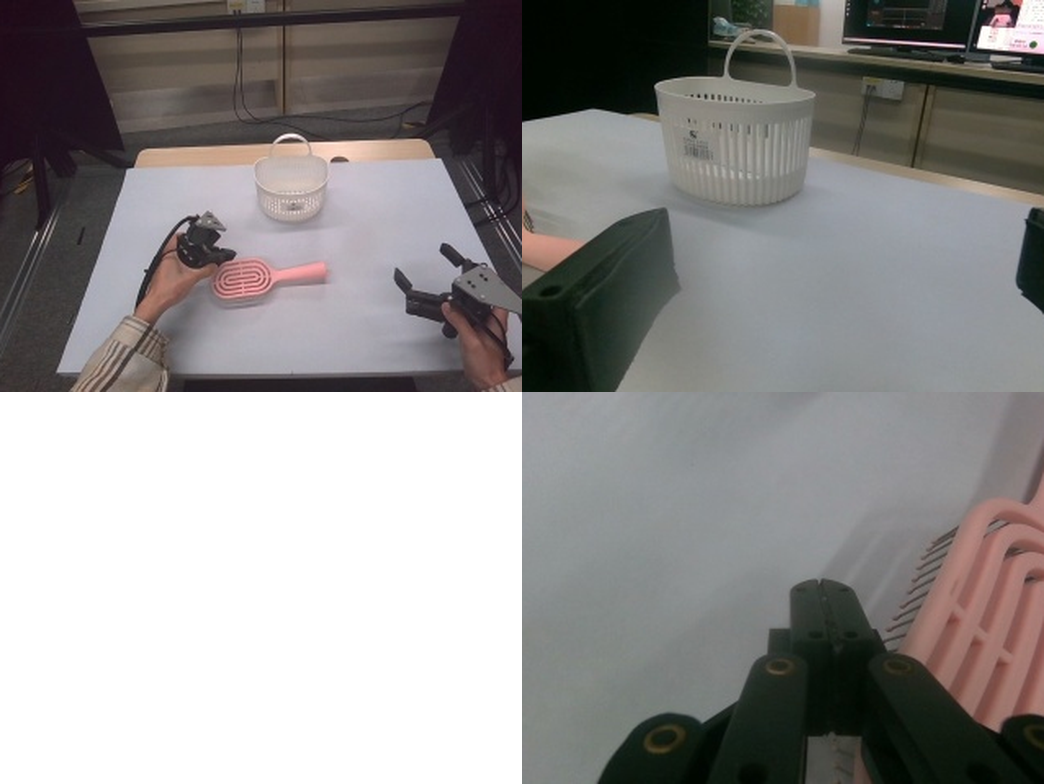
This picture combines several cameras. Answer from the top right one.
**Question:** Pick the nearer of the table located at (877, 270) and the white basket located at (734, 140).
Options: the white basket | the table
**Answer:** the table

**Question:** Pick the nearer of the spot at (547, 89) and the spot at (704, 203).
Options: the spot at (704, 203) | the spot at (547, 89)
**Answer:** the spot at (704, 203)

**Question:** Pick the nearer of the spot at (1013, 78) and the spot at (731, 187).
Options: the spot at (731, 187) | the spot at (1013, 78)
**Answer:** the spot at (731, 187)

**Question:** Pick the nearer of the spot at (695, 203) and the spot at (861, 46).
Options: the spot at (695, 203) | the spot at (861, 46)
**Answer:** the spot at (695, 203)

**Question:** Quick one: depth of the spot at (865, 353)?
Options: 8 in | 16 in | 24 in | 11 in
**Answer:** 8 in

